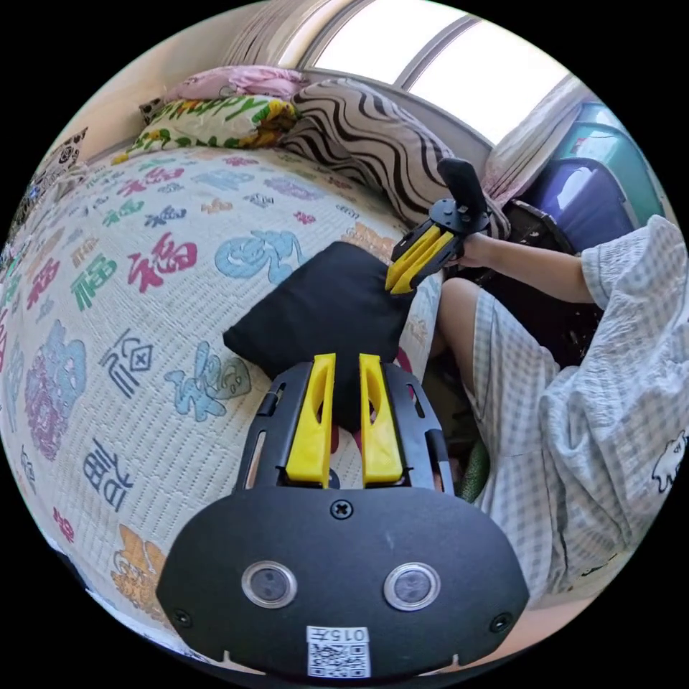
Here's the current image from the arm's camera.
pixel (226,198) depth value (millimetres) = 350
depth excess of pixel (319,174) over pixel (191,471) (millimetres) = 505
pixel (374,494) z distance from camera (millimetres) = 49
camera proximity pixel (491,443) vs pixel (428,327) = pixel (491,443)
pixel (342,225) distance from pixel (374,494) (millimetres) = 576
